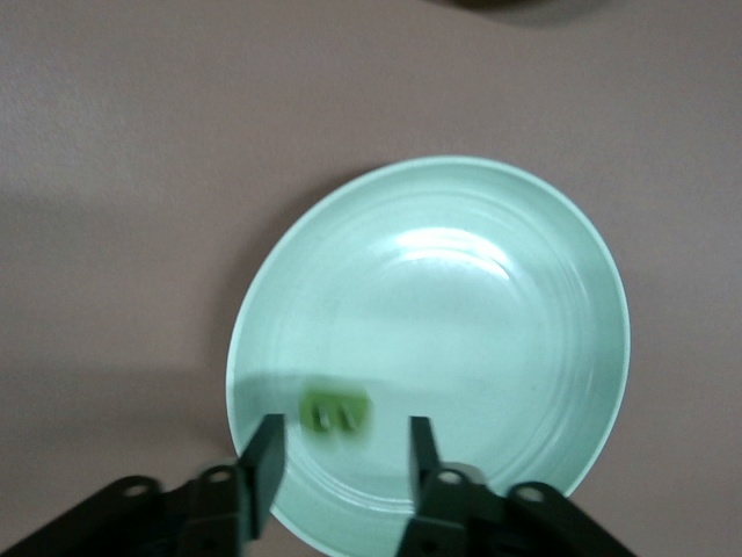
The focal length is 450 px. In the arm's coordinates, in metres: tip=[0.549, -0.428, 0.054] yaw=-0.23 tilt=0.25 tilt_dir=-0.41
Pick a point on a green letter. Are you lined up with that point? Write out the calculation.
Green letter: pixel (336, 412)
Where the gripper would land: (327, 403)
Offset right in the picture ≈ 0.005 m
Offset up in the picture ≈ -0.006 m
Picture right, in the arm's axes = (cos(yaw), sin(yaw)) = (cos(-0.23), sin(-0.23)) = (0.974, -0.228)
Picture up, in the arm's axes = (-sin(yaw), cos(yaw)) = (0.228, 0.974)
Move = offset right × picture right + offset up × picture up = 0.005 × (0.974, -0.228) + (-0.006) × (0.228, 0.974) = (0.004, -0.007) m
New position = tip + move = (0.549, -0.428) + (0.004, -0.007) = (0.553, -0.435) m
Distance to move = √(0.004² + (-0.007)²) = 0.008 m
Lined up (within 0.02 m)? 0.008 < 0.02, so yes
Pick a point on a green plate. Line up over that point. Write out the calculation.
Green plate: pixel (544, 347)
Where the gripper would land: (327, 403)
Offset right in the picture ≈ 0.116 m
Offset up in the picture ≈ 0.017 m
Picture right, in the arm's axes = (cos(yaw), sin(yaw)) = (cos(-0.23), sin(-0.23)) = (0.974, -0.228)
Picture up, in the arm's axes = (-sin(yaw), cos(yaw)) = (0.228, 0.974)
Move = offset right × picture right + offset up × picture up = 0.116 × (0.974, -0.228) + 0.017 × (0.228, 0.974) = (0.117, -0.010) m
New position = tip + move = (0.549, -0.428) + (0.117, -0.010) = (0.666, -0.438) m
Distance to move = √(0.117² + (-0.010)²) = 0.117 m
Lined up before moving (within 0.02 m)? 0.117 ≥ 0.02, so no
